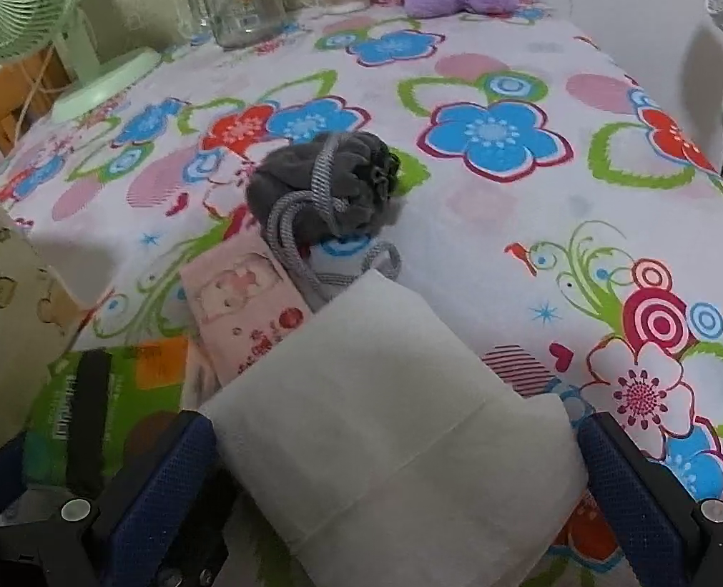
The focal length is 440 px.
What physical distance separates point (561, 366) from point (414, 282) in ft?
0.203

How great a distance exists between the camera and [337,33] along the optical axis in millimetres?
388

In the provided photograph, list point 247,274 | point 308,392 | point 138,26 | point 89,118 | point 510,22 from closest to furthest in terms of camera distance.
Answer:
point 308,392, point 247,274, point 510,22, point 89,118, point 138,26

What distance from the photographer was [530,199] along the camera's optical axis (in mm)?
181

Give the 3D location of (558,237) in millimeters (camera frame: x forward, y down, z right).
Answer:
(164, -23, 79)

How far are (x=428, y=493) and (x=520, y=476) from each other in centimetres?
2.2

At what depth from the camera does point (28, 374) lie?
141mm

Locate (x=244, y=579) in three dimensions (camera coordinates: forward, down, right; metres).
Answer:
(0.105, 0.082, -0.035)

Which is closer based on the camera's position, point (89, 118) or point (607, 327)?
point (607, 327)

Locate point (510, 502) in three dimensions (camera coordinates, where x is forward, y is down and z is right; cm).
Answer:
(8.9, 4.8, 3.3)

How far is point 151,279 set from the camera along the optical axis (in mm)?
195

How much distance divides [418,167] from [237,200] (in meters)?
0.094

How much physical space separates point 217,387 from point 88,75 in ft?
1.780

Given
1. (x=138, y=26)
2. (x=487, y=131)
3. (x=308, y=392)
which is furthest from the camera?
(x=138, y=26)

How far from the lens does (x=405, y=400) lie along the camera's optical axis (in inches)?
4.15

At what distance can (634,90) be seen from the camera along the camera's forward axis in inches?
9.35

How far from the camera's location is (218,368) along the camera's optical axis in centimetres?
14.4

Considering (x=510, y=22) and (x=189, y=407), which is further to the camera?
(x=510, y=22)

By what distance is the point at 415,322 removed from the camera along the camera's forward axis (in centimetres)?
11.8

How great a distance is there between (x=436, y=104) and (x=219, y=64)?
0.902 ft

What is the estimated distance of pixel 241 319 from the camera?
0.508 feet

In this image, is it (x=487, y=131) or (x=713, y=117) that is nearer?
(x=487, y=131)

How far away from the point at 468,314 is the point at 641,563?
0.101 m
